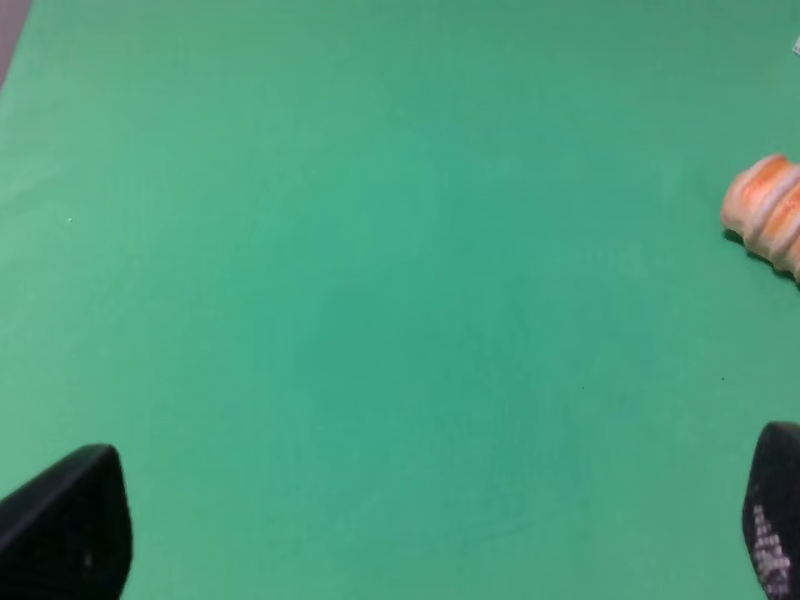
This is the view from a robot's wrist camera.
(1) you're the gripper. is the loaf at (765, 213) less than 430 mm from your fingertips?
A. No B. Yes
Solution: B
